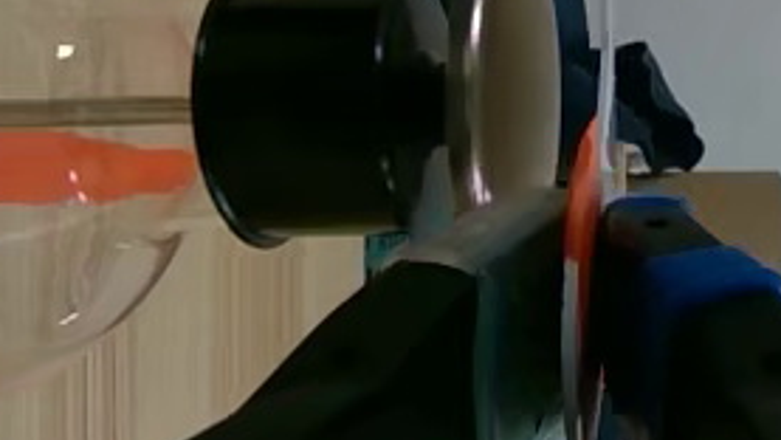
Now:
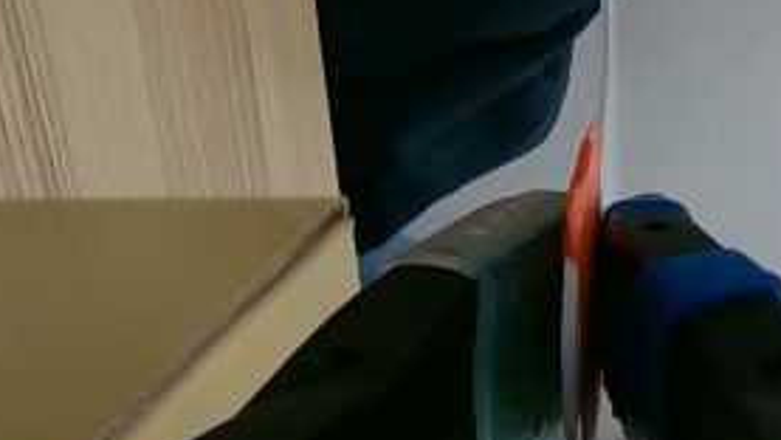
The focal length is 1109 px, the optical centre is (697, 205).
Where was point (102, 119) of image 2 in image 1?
out of view
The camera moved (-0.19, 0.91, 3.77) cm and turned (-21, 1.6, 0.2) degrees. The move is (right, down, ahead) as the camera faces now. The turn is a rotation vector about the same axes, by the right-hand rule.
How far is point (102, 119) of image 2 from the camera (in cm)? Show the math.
Same point in image 1: out of view, so can't triangulate
Depth ≈ 31.5 cm
